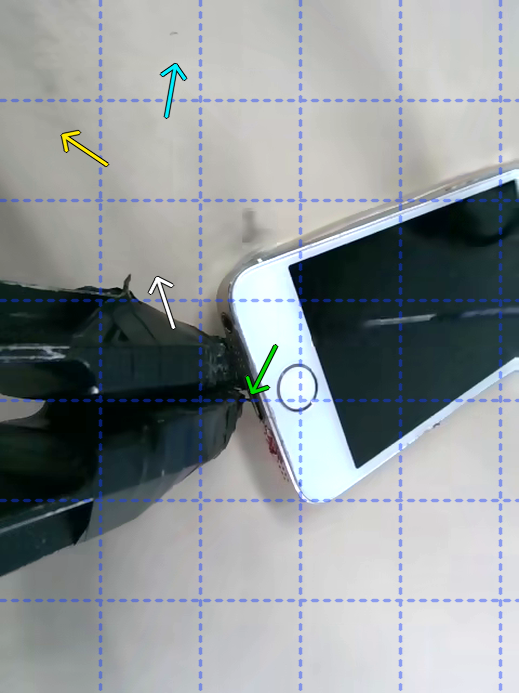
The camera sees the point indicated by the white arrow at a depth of 9.4cm.
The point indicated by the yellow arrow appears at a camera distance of 8.5cm.
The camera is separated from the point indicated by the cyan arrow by 9.4cm.
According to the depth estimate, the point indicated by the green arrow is 9.6cm from the camera.
